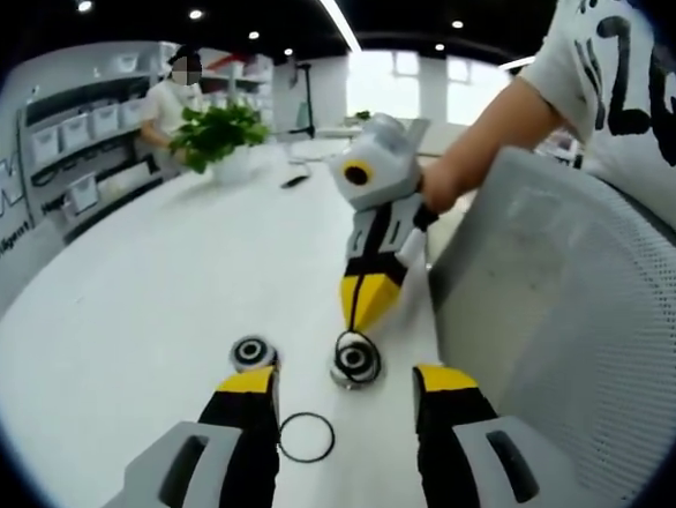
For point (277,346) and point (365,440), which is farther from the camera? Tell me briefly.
The farther one is point (277,346).
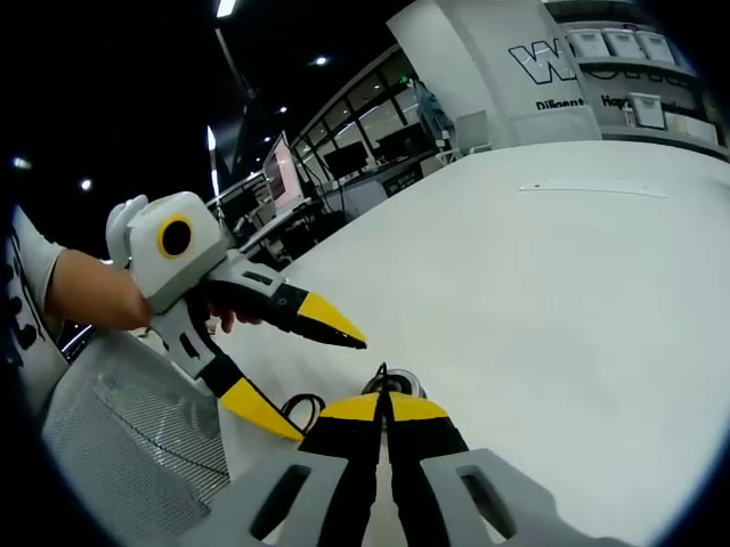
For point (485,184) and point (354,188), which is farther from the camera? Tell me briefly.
The farther one is point (354,188).
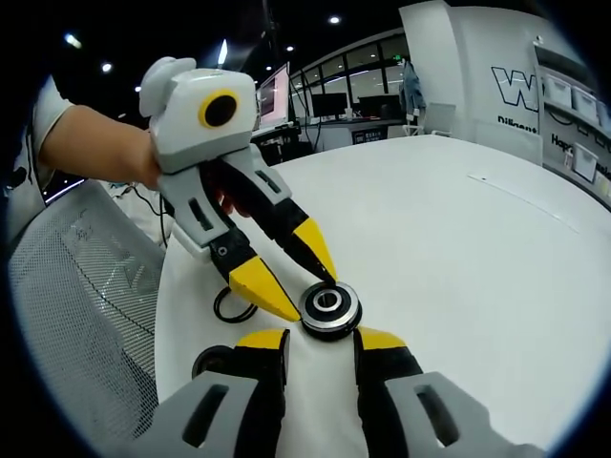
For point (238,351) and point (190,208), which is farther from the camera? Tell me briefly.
The farther one is point (190,208).
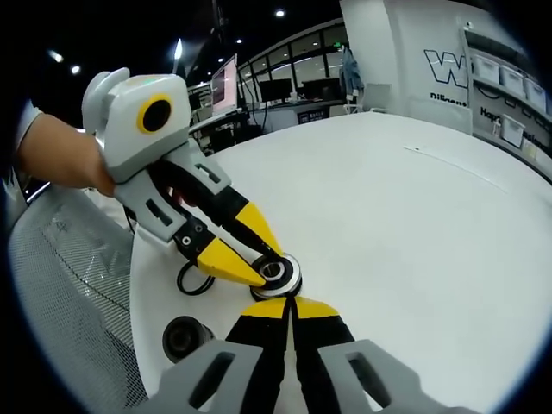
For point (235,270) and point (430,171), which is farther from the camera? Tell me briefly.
The farther one is point (430,171).
